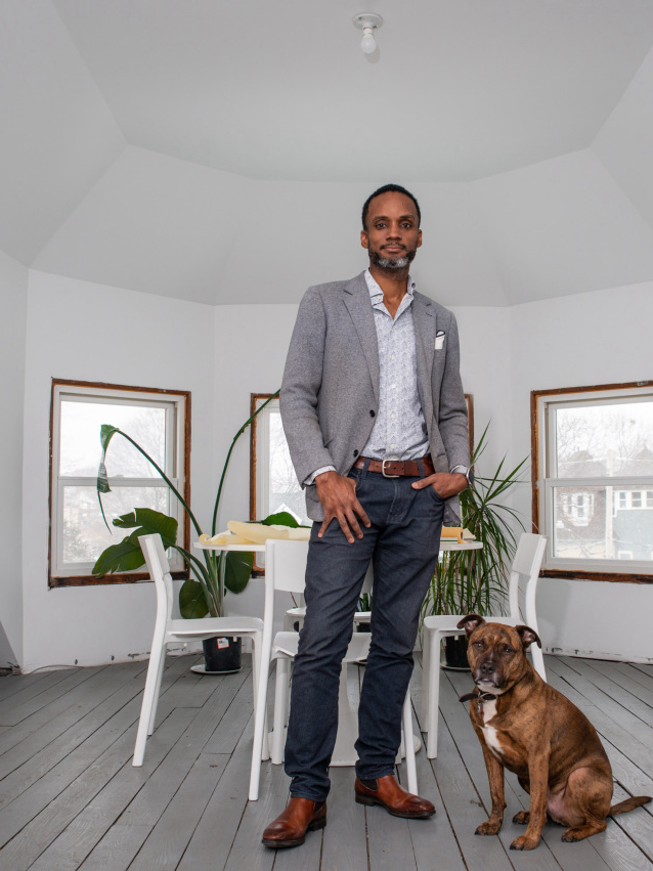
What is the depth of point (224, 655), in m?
4.51
